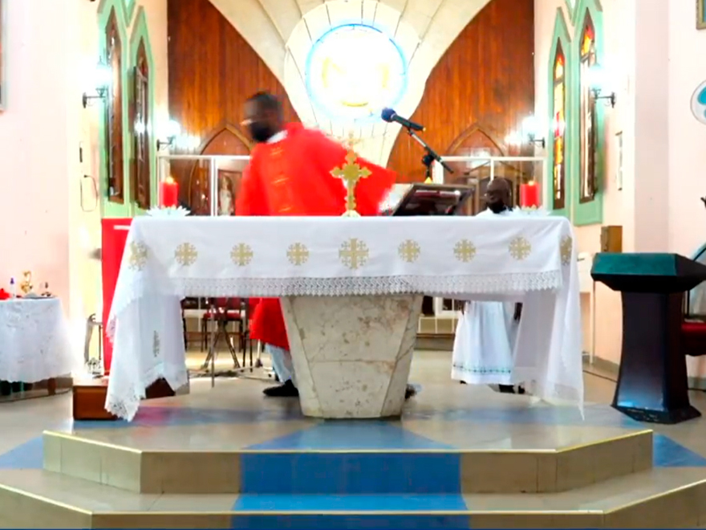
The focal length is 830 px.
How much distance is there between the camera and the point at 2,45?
7135 millimetres

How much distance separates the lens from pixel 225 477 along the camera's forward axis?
11.5 ft

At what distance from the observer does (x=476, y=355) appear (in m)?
6.09

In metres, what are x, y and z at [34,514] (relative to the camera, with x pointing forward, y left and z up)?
(3.38, 1.31, -1.02)

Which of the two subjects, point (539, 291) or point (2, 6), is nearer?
point (539, 291)

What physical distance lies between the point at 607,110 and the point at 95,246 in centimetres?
547

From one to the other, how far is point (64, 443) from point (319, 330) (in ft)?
4.27

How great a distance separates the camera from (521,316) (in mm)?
4666

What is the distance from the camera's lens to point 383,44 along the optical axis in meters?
12.6

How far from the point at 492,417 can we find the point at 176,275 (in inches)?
68.5

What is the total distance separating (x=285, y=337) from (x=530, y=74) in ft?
29.2

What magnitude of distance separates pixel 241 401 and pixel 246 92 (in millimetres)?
8553

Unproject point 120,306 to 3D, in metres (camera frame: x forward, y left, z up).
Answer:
(3.79, 1.07, -0.19)

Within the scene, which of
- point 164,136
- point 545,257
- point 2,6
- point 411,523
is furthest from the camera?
point 164,136

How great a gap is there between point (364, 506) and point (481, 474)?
0.53m

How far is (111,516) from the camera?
10.4 feet

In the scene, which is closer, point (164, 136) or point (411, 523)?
point (411, 523)

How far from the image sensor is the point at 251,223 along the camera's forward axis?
12.8 ft

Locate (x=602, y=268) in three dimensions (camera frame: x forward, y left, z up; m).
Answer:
(5.69, -1.68, -0.02)

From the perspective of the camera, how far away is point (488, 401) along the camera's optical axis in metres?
4.78

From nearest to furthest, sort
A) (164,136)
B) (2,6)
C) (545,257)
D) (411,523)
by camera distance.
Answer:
(411,523)
(545,257)
(2,6)
(164,136)

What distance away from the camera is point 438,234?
3.94 m

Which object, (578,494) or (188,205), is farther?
(188,205)
